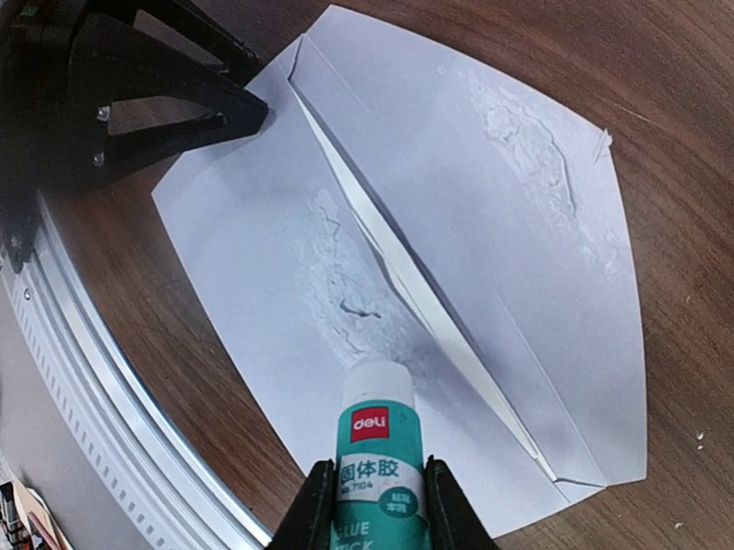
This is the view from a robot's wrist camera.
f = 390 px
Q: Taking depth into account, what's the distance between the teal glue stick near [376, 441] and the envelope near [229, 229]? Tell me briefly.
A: ~11.6 cm
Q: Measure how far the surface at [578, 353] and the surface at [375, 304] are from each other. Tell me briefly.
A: 7.5 cm or so.
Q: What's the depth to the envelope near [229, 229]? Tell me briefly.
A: Somewhere near 16.3 cm.
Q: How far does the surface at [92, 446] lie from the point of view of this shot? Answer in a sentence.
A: Its depth is about 22.3 cm.
